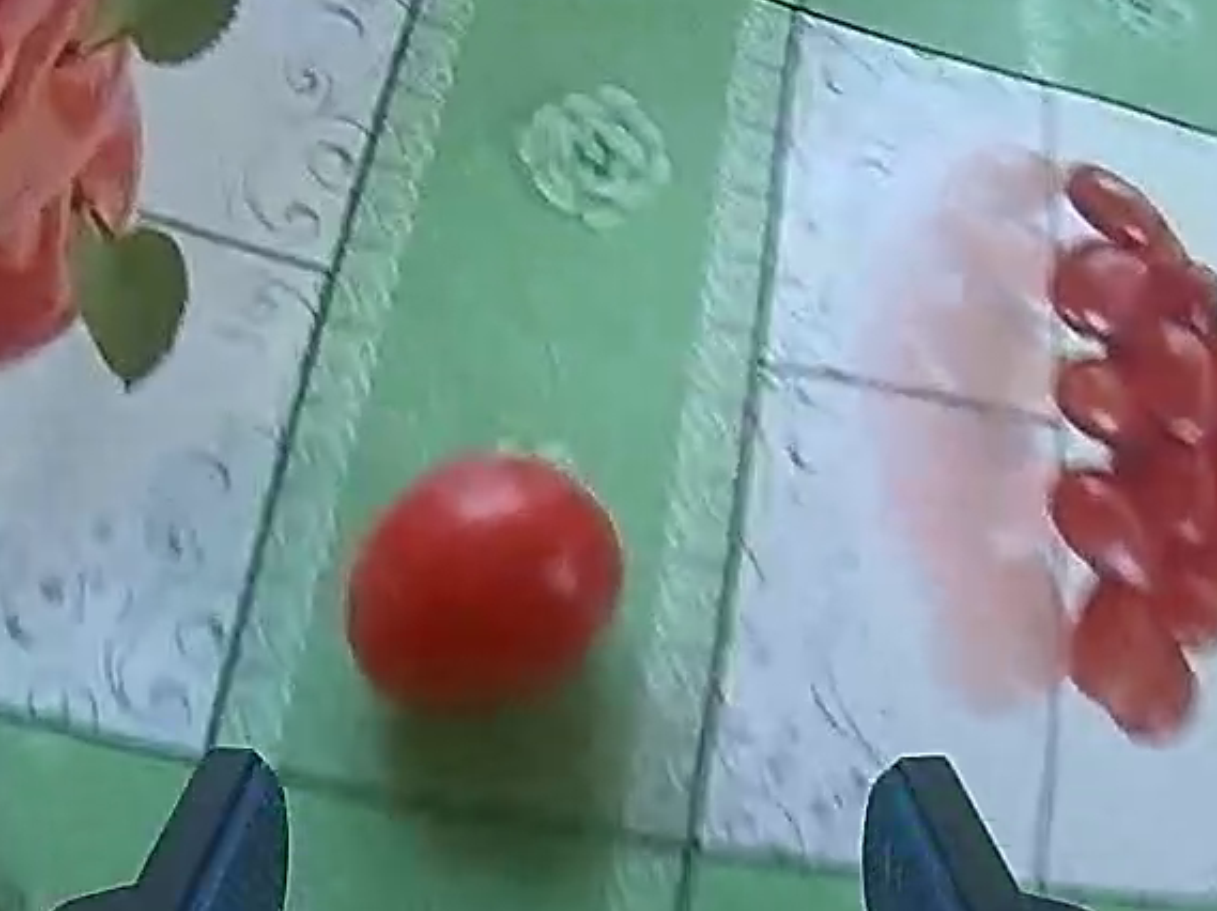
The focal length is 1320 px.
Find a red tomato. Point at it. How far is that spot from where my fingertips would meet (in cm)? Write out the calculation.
Where the fingertips would meet: pixel (568, 818), depth ≈ 13.1 cm
Red tomato: pixel (482, 578), depth ≈ 14.3 cm
Forward = object depth − fingertip depth = 14.3 − 13.1 = 1.2 cm
Right of the fingertips ≈ -0.9 cm
Down from the fingertips ≈ -2.3 cm
Distance = √(forward² + right² + down²) = √(1.2² + (-0.9)² + (-2.3)²) = 2.7 cm
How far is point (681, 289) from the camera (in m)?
0.187
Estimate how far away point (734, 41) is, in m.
0.203
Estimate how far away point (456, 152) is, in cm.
18.5
